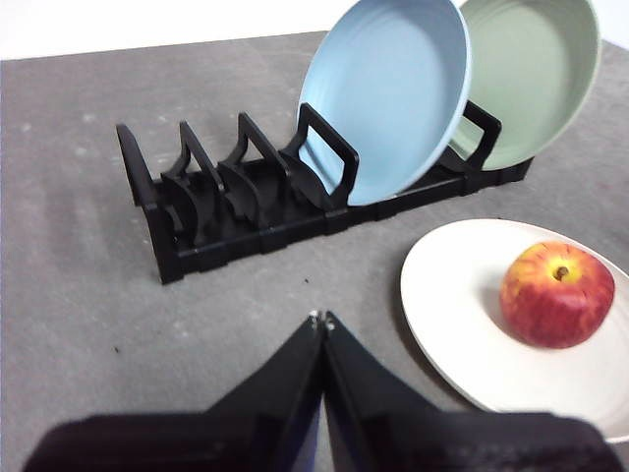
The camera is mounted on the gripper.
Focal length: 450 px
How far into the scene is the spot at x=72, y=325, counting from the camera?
It's roughly 32.0 cm from the lens.
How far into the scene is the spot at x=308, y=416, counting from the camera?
It's roughly 9.9 cm from the lens.
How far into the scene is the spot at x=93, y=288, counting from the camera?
It's roughly 34.6 cm from the lens.
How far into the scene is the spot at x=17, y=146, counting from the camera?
It's roughly 47.6 cm from the lens.
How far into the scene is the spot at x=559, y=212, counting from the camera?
It's roughly 47.4 cm from the lens.
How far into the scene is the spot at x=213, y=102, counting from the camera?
It's roughly 58.9 cm from the lens.
